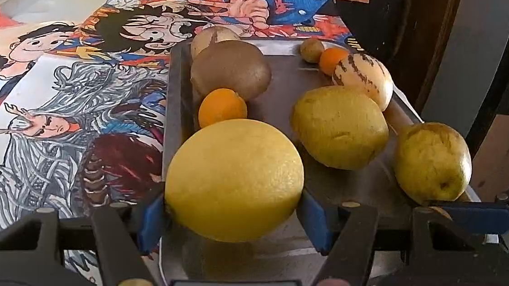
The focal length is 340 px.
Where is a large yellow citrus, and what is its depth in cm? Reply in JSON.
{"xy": [234, 179], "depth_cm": 12.0}
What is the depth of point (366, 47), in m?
1.135
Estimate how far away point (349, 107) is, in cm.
20.1
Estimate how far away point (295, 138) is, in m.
0.246
